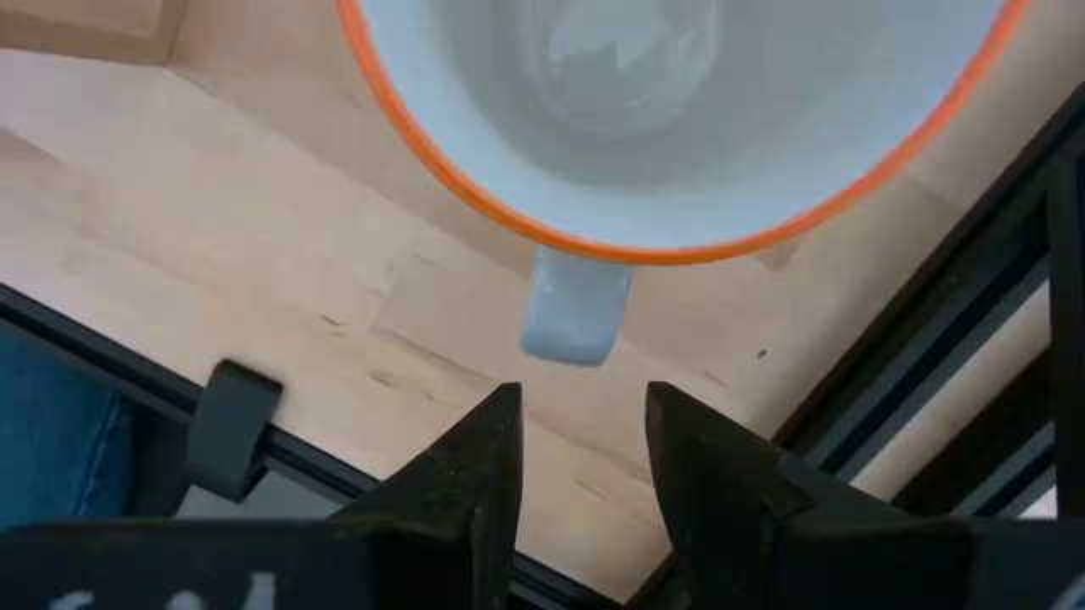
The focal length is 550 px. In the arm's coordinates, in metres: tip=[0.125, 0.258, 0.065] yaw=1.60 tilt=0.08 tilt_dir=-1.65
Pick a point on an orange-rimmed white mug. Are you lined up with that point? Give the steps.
Orange-rimmed white mug: at (678, 102)
Spot straight below the gripper: (588, 278)
Error right in the picture ≈ 0.026 m
Error up in the picture ≈ 0.057 m
Picture right, in the arm's axes = (cos(yaw), sin(yaw)) = (cos(1.60), sin(1.60)) = (-0.029, 1.000)
Picture up, in the arm's axes = (-sin(yaw), cos(yaw)) = (-1.000, -0.029)
Move = error right * picture right + error up * picture up = 0.026 * (-0.029, 1.000) + 0.057 * (-1.000, -0.029) = (-0.058, 0.024) m
New position = tip + move = (0.125, 0.258) + (-0.058, 0.024) = (0.067, 0.282) m
Length of the move = sqrt((-0.058)^2 + 0.024^2) = 0.063 m
Lined up (within 0.02 m)? 0.063 >= 0.02, so no
